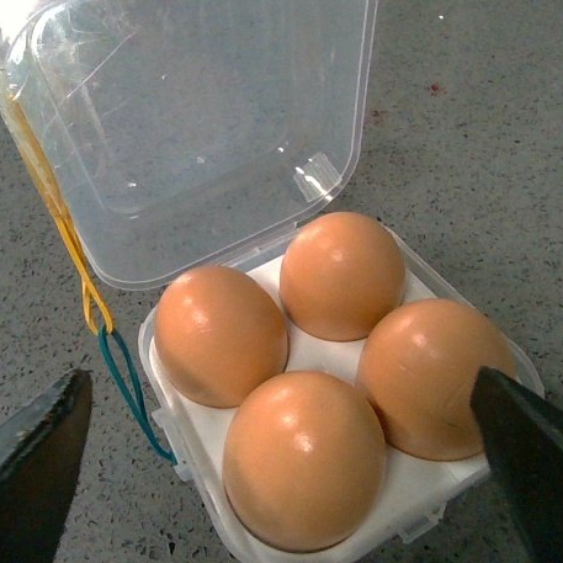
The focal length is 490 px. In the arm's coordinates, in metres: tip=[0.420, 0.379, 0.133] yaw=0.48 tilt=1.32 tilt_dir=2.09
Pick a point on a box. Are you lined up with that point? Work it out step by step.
Box: pixel (397, 513)
Spot straight below the gripper: (277, 421)
Error right in the picture ~ 0.027 m
Error up in the picture ~ -0.012 m
Picture right, in the arm's axes = (cos(yaw), sin(yaw)) = (cos(0.48), sin(0.48)) = (0.887, 0.462)
Picture up, in the arm's axes = (-sin(yaw), cos(yaw)) = (-0.462, 0.887)
Move = error right * picture right + error up * picture up = 0.027 * (0.887, 0.462) + (-0.012) * (-0.462, 0.887) = (0.029, 0.002) m
Target = tip + move = (0.420, 0.379) + (0.029, 0.002) = (0.449, 0.381) m
Distance to move = sqrt(0.029**2 + 0.002**2) = 0.029 m
Lined up (within 0.02 m)? 0.029 >= 0.02, so no
